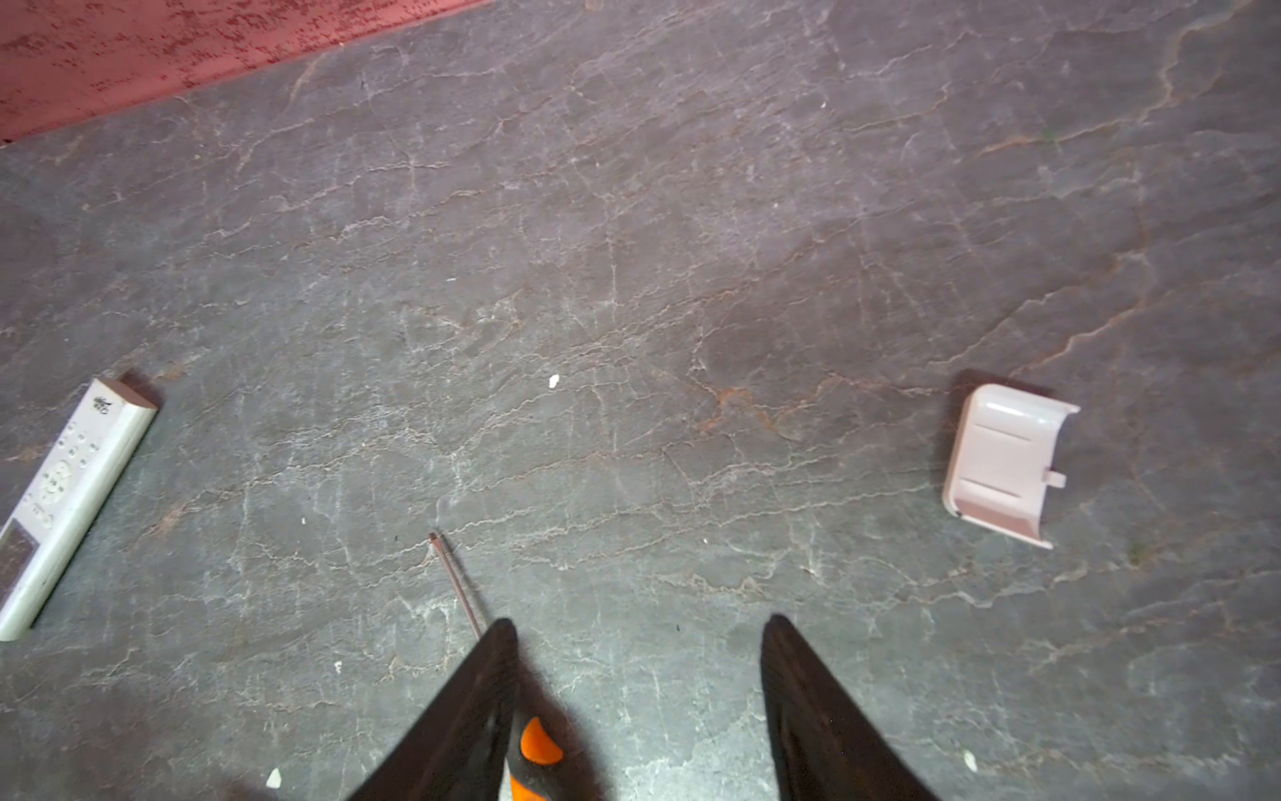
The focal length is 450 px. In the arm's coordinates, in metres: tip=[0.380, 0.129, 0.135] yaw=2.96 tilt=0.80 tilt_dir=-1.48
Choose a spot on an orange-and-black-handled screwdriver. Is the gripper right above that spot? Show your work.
Orange-and-black-handled screwdriver: pixel (536, 757)
Where the gripper would land: (698, 584)
Error right in the image ~ -0.069 m
Error up in the image ~ -0.062 m
Image right, in the arm's axes = (cos(yaw), sin(yaw)) = (cos(2.96), sin(2.96)) = (-0.984, 0.181)
Image up, in the arm's axes = (-sin(yaw), cos(yaw)) = (-0.181, -0.984)
Move = error right * image right + error up * image up = -0.069 * (-0.984, 0.181) + (-0.062) * (-0.181, -0.984) = (0.079, 0.049) m
Target = tip + move = (0.380, 0.129) + (0.079, 0.049) = (0.459, 0.178) m
Distance to move = sqrt(0.079**2 + 0.049**2) = 0.093 m
Lined up (within 0.02 m)? 0.093 >= 0.02, so no
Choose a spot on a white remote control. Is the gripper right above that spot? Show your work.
White remote control: pixel (109, 438)
Where the gripper would land: (698, 584)
Error right in the image ~ -0.388 m
Error up in the image ~ 0.080 m
Image right, in the arm's axes = (cos(yaw), sin(yaw)) = (cos(2.96), sin(2.96)) = (-0.984, 0.181)
Image up, in the arm's axes = (-sin(yaw), cos(yaw)) = (-0.181, -0.984)
Move = error right * image right + error up * image up = -0.388 * (-0.984, 0.181) + 0.080 * (-0.181, -0.984) = (0.367, -0.149) m
Target = tip + move = (0.380, 0.129) + (0.367, -0.149) = (0.747, -0.020) m
Distance to move = sqrt(0.367**2 + (-0.149)**2) = 0.396 m
Lined up (within 0.02 m)? 0.396 >= 0.02, so no
